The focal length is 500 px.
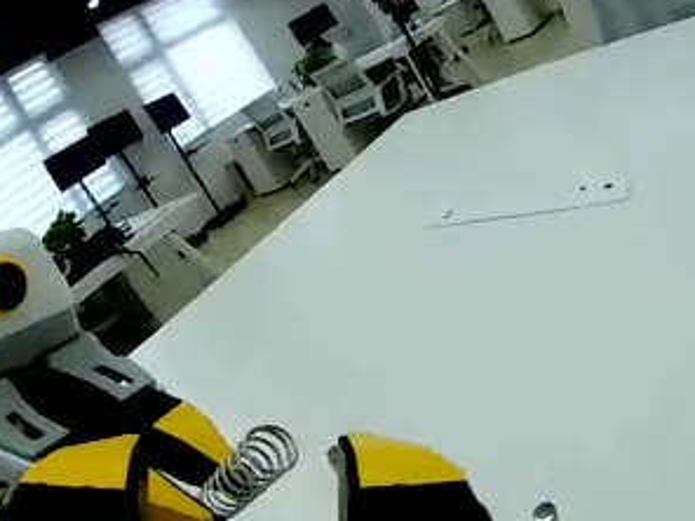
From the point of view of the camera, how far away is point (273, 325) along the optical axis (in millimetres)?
673

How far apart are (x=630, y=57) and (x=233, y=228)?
4.295m

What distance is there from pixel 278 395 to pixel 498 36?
6420mm

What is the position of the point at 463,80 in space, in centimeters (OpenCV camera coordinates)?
(115.8, -165.3, 440.5)

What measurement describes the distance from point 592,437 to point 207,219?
5.055m

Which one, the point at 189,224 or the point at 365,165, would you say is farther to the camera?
the point at 189,224

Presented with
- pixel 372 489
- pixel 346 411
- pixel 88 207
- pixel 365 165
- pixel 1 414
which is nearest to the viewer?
pixel 372 489

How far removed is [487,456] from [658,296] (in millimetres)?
181

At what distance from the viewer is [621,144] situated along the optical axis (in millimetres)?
556

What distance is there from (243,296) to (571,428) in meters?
0.626

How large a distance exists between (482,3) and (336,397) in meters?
6.640

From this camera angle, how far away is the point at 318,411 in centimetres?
46.0

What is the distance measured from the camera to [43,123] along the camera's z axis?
395.0 centimetres

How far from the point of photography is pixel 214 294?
91.2 centimetres

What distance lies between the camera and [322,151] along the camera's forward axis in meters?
4.205

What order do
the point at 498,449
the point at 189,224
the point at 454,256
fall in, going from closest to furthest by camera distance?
the point at 498,449
the point at 454,256
the point at 189,224

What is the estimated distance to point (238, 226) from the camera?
4673 mm

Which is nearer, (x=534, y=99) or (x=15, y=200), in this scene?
(x=534, y=99)

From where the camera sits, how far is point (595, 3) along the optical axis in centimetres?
111.4

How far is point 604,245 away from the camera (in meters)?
0.430

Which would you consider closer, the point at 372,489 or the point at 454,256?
the point at 372,489

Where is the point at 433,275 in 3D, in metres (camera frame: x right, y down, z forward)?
(0.099, 0.019, 0.567)

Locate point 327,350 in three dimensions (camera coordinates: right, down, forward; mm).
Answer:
(-20, 101, 549)
